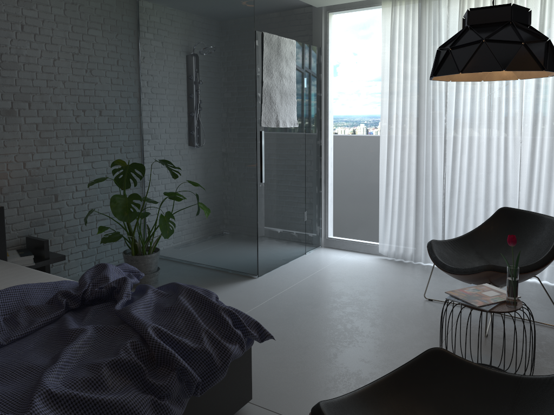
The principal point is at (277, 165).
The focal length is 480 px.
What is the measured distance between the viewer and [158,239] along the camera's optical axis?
404 centimetres

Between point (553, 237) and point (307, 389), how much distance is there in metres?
1.94

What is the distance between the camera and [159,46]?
454 centimetres

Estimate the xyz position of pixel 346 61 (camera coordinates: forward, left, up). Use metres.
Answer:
(4.87, -0.71, 1.06)

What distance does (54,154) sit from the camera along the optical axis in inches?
157

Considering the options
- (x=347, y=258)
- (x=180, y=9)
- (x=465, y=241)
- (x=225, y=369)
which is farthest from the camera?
(x=347, y=258)

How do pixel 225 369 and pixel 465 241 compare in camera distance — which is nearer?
pixel 225 369

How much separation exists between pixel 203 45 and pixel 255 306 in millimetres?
2290

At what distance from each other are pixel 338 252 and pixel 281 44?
217 centimetres

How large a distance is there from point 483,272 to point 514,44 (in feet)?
4.88

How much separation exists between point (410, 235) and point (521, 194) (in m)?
1.05

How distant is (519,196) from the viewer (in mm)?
3995

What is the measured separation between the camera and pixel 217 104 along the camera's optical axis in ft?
13.8

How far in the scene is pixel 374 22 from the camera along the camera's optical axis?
15.4 feet

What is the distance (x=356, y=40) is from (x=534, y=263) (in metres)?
2.73

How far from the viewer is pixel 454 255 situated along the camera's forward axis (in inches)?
139

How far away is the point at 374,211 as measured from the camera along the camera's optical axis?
4842mm

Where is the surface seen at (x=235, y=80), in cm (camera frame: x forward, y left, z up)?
(409, 35, 72)

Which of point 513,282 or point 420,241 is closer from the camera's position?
point 513,282

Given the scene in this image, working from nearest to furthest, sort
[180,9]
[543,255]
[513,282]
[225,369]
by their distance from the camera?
[225,369] < [513,282] < [543,255] < [180,9]

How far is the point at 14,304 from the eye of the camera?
6.91 ft

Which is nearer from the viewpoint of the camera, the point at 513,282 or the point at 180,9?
the point at 513,282

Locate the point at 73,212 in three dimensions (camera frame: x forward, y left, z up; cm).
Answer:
(417, 178, -41)
